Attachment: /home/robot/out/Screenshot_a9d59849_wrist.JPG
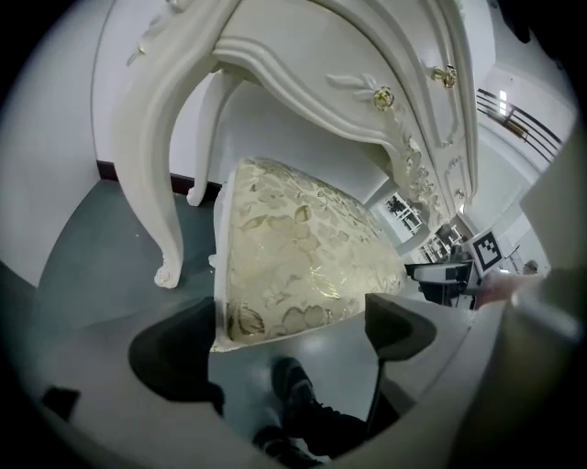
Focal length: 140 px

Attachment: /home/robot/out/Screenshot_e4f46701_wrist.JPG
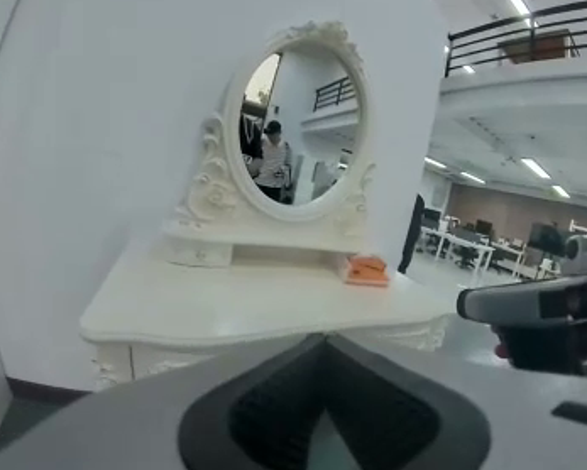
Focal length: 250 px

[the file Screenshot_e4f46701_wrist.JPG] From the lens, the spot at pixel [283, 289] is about 672 millimeters away.
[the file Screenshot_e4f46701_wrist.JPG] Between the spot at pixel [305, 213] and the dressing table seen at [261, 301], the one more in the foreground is the dressing table seen at [261, 301].
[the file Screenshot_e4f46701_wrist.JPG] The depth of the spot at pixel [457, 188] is 5830 millimeters.
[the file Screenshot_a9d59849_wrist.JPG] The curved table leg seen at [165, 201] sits 162 millimeters from the camera.
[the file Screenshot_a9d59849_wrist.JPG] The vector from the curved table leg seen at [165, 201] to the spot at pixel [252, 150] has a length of 446 millimeters.
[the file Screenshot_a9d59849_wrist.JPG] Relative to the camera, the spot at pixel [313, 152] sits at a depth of 553 millimeters.
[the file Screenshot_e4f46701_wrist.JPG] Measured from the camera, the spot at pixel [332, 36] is 712 millimeters away.
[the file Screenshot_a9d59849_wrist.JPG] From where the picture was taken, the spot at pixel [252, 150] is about 503 millimeters away.
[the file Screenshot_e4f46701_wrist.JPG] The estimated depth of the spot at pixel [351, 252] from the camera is 853 millimeters.
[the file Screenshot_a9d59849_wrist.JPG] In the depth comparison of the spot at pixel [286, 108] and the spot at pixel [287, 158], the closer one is the spot at pixel [286, 108].
